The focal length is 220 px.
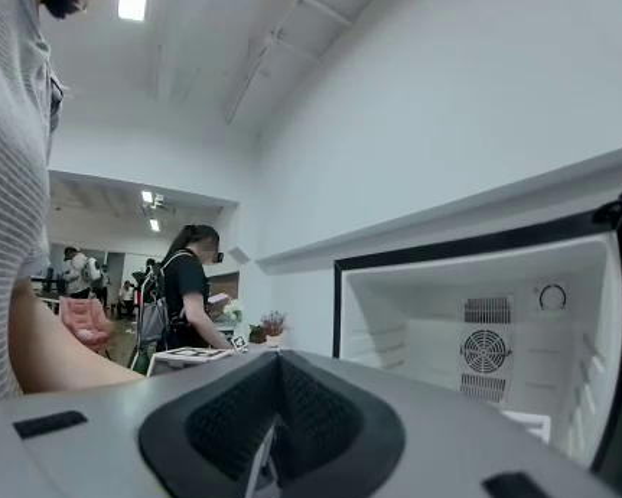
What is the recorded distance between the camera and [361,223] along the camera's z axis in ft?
3.554

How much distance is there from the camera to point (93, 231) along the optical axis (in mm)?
3202

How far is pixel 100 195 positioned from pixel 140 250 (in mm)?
1407

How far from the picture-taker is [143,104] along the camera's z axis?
5.361ft

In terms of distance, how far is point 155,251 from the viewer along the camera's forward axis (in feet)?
12.795

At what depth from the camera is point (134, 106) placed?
1.578 metres

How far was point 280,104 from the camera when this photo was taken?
2.029 m

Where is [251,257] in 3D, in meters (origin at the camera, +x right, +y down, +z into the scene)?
(-0.589, 0.088, 2.128)

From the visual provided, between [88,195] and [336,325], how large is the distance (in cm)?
512.5

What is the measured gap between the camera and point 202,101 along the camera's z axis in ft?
6.597

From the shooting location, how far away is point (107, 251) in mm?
3339

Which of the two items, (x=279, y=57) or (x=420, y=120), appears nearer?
(x=420, y=120)

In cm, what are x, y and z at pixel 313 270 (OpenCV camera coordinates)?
(2.1, 14.8, 149.6)

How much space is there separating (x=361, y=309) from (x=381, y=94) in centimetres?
113.1

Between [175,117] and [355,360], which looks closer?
[355,360]

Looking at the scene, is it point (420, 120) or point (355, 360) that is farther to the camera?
point (420, 120)

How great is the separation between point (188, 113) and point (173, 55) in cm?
67.5
